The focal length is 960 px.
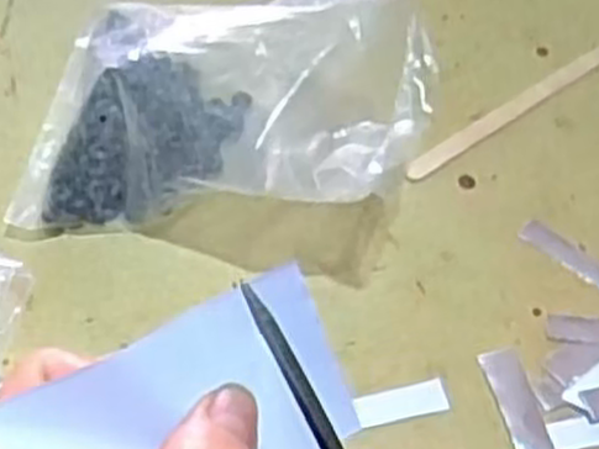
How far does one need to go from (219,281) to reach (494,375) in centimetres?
11.7

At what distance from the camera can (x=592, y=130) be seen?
0.480 meters

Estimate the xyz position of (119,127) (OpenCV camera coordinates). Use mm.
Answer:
(-75, -40, 396)

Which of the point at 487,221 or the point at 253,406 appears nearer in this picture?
the point at 253,406

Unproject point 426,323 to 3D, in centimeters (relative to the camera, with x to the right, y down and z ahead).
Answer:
(5.2, 4.1, 40.3)

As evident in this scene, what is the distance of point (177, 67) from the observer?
0.385 m

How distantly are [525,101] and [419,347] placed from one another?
15.5 cm

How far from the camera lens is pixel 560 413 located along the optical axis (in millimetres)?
385

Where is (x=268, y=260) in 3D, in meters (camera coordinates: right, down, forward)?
(-0.013, 0.015, 0.409)

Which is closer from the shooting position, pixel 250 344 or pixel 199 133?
pixel 250 344

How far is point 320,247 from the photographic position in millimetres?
416

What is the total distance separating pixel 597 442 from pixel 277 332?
0.198 meters

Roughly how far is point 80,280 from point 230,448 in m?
0.201

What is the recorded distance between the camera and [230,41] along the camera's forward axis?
386mm

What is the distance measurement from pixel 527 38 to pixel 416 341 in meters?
0.199

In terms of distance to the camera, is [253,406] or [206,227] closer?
[253,406]

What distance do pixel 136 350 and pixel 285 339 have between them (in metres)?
0.036

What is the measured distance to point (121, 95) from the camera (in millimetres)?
392

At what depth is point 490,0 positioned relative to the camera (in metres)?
0.529

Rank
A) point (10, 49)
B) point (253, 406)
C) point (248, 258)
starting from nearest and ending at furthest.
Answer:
1. point (253, 406)
2. point (248, 258)
3. point (10, 49)

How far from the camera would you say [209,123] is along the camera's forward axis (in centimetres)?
37.4

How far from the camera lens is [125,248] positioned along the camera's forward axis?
407 millimetres

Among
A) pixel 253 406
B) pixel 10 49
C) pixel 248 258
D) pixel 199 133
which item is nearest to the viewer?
pixel 253 406
